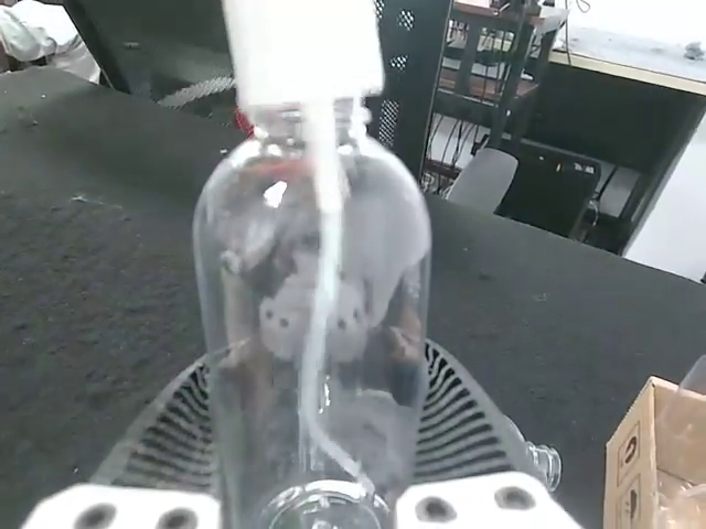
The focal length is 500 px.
(1) How far does the camera sit from the spot at 156,476 in inches? No need to be exact.
Solution: Approximately 4 inches.
(2) What's the z-distance of the spot at 638,247 from the camera in inches? No need to be exact.
Solution: Approximately 67 inches.
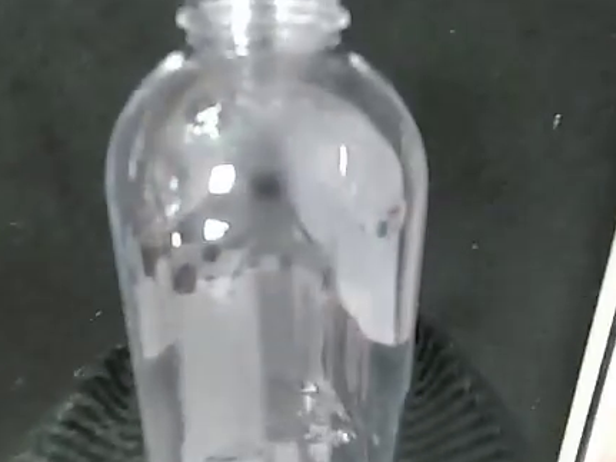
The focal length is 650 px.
(3) How far does the camera sit from the spot at 29,333 in inches? No need to be exact.
Solution: Approximately 6 inches.
(4) What's the z-distance of the spot at 566,69 from the camera in inches? No need to be exact.
Solution: Approximately 6 inches.
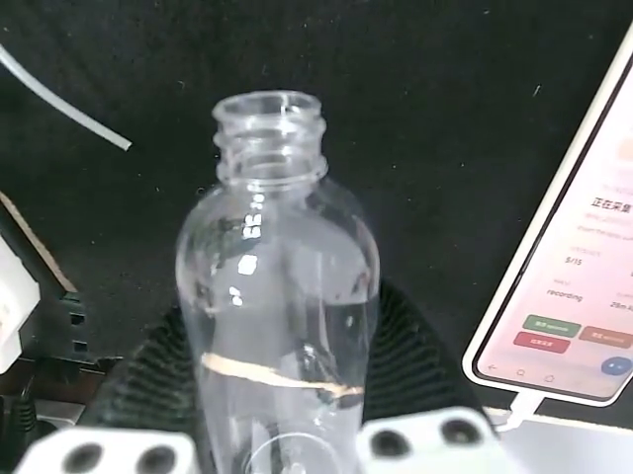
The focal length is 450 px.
(5) How far does the camera sit from the spot at 554,247 in inches? No need to be exact.
Solution: Approximately 7 inches.
(6) What's the z-distance of the phone near 574,286 from the camera in inches? No need to be exact.
Solution: Approximately 7 inches.
